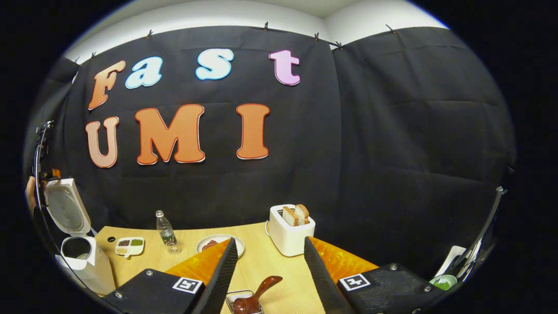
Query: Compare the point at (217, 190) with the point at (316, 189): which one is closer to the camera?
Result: The point at (217, 190) is nearer the lens.
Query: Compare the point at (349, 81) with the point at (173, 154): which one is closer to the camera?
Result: The point at (173, 154) is nearer the lens.
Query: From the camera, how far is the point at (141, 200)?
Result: Estimated at 25.6 inches.
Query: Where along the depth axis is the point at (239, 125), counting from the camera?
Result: Around 30.7 inches.
